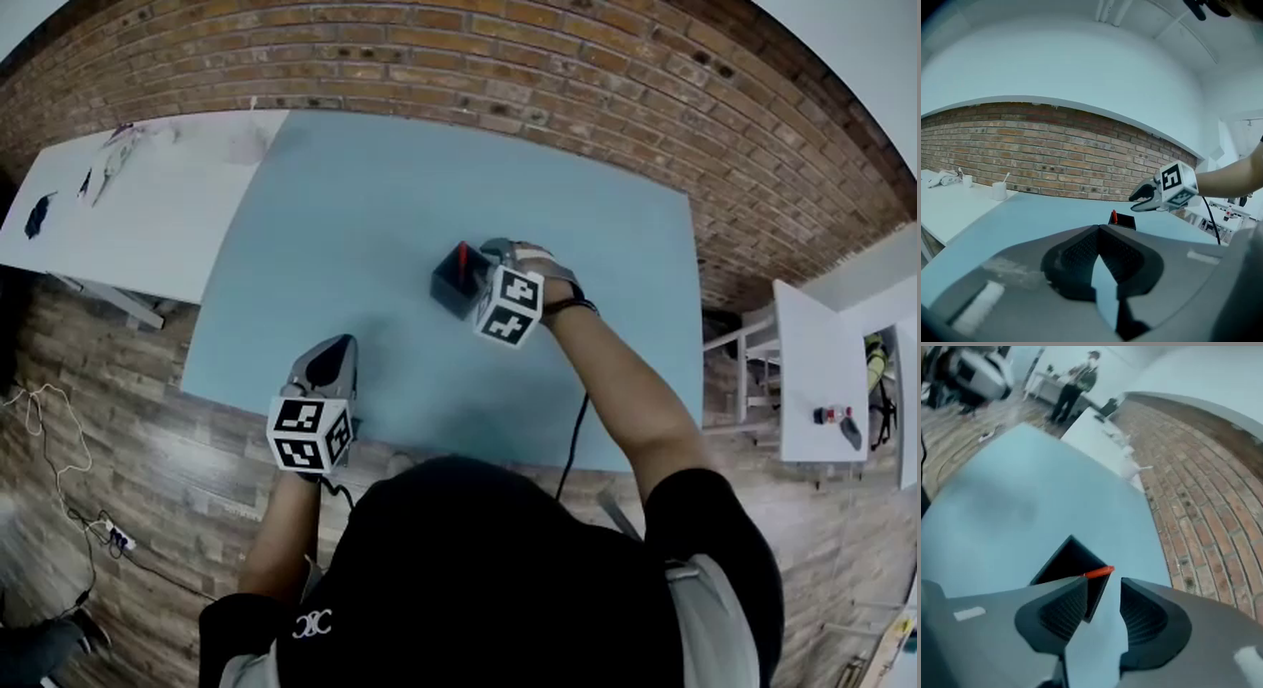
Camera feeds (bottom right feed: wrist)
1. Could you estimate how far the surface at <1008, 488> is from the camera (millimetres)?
about 265 mm
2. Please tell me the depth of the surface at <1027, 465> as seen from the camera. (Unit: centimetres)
about 33.1 cm
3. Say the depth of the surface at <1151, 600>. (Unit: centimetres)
about 6.0 cm
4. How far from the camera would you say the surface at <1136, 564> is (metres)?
about 0.366 m
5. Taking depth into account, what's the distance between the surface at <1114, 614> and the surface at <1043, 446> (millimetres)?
about 582 mm
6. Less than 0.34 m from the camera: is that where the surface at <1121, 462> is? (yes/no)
no
